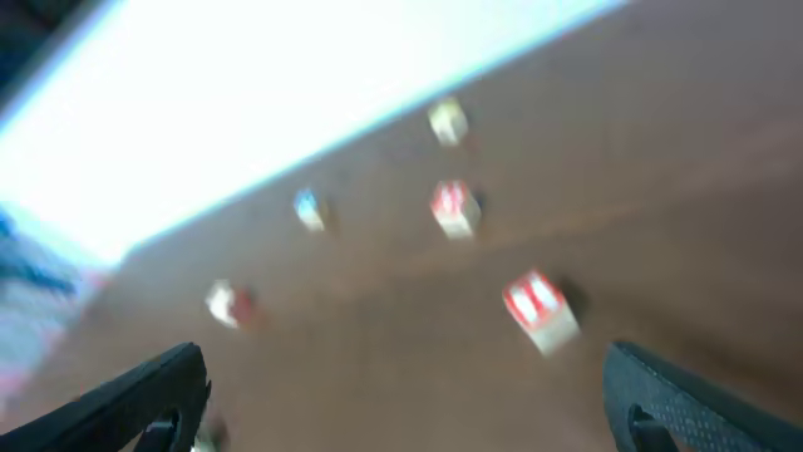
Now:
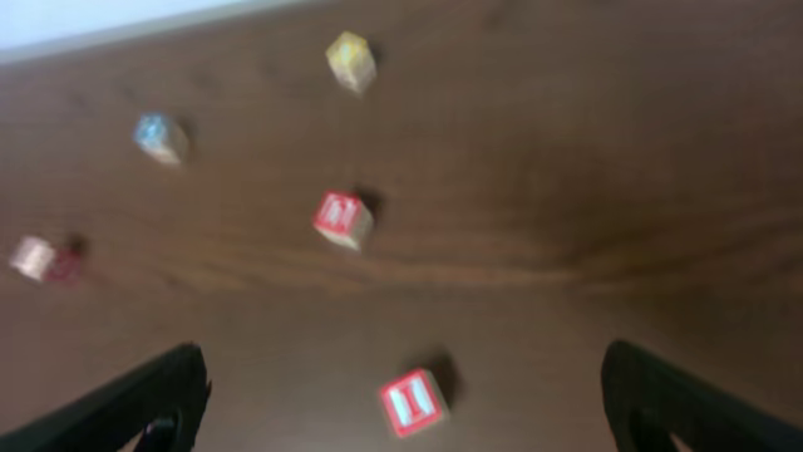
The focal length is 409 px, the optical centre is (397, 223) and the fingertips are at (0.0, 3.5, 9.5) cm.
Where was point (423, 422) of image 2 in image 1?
[547, 318]
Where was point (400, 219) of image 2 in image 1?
[503, 203]
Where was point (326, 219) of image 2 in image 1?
[441, 205]
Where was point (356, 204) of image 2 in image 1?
[463, 190]
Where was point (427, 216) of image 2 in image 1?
[525, 194]
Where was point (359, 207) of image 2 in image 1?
[466, 193]
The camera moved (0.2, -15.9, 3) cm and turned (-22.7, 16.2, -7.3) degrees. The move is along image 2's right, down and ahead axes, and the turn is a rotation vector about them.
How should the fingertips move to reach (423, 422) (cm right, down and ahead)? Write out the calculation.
Same point in image 1: (547, 318)
Lens distortion: small
Corrected for the turn = (547, 318) rotated by (22.7, -16.2, 7.3) degrees = (421, 162)
Disparity in y = 162 - 422 = -260 px
Pixels from centre = 162 - 223 = -61 px
Depth = (focal length * move down - pixels from centre * move ahead) / disparity = (409 * (-15.9) - (-61) * 3) / (-260) = (-6503.1 - (-183)) / (-260) = -6320.1 / (-260) = 24.3 cm
Right of the camera = (x - centre x) * depth / focal length = (423 - 397) * 24.3 / 409 = 1.5 cm
Down from the camera = (y - centre y) * depth / focal length = (422 - 223) * 24.3 / 409 = 11.8 cm
From the fingertips = (right, down, depth) - fingertips = (1.5, 11.8, 24.3) - (0.0, 3.5, 9.5) = (1.5, 8.3, 14.8) cm
If I closed now, would that point be between the fingertips? no
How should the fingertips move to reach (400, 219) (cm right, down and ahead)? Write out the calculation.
Same point in image 1: (503, 203)
Lens distortion: small
Corrected for the turn = (503, 203) rotated by (22.7, -16.2, 7.3) degrees = (401, 39)
Disparity in y = 39 - 219 = -180 px
Pixels from centre = 39 - 223 = -184 px
Depth = (focal length * move down - pixels from centre * move ahead) / disparity = (409 * (-15.9) - (-184) * 3) / (-180) = (-6503.1 - (-552)) / (-180) = -5951.1 / (-180) = 33.1 cm
Right of the camera = (x - centre x) * depth / focal length = (400 - 397) * 33.1 / 409 = 0.2 cm
Down from the camera = (y - centre y) * depth / focal length = (219 - 223) * 33.1 / 409 = -0.3 cm
From the fingertips = (right, down, depth) - fingertips = (0.2, -0.3, 33.1) - (0.0, 3.5, 9.5) = (0.2, -3.8, 23.6) cm
If I closed now, would that point be between the fingertips? no
